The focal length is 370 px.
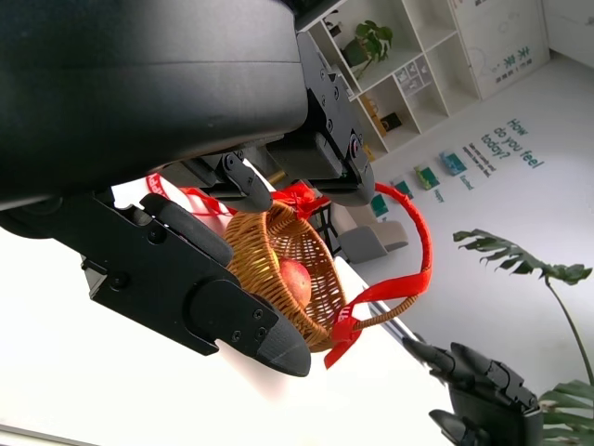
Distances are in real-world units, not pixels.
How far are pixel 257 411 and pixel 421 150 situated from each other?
3.72 meters

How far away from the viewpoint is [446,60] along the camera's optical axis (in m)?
3.57

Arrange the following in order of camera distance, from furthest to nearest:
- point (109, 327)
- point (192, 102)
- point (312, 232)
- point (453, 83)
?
point (453, 83), point (312, 232), point (109, 327), point (192, 102)

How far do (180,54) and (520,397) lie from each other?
37.8cm

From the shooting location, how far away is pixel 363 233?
9.388 feet

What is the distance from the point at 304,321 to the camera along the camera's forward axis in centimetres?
33.2

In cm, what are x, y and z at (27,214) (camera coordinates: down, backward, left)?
(-0.2, -7.0, 5.3)

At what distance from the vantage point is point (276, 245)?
470 millimetres

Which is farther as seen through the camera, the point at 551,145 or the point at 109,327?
the point at 551,145

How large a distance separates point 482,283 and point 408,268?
1.919 ft

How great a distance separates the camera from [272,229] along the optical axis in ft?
1.48

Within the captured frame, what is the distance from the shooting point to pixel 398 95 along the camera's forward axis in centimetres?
373.5

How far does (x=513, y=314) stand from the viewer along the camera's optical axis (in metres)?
2.50

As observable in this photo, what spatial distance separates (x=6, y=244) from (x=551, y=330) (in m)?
2.84

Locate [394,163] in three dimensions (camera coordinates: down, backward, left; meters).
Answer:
(-0.616, -3.839, -0.967)

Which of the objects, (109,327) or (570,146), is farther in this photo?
(570,146)

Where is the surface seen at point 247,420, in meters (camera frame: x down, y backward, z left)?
(0.178, -0.329, 0.049)

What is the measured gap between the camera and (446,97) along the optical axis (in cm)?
379.4

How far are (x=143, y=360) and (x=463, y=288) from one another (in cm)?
287.0

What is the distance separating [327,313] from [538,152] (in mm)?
3307

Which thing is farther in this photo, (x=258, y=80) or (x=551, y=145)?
(x=551, y=145)

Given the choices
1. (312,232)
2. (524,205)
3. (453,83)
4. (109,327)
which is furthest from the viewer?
(453,83)

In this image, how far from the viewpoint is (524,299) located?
2.51 m
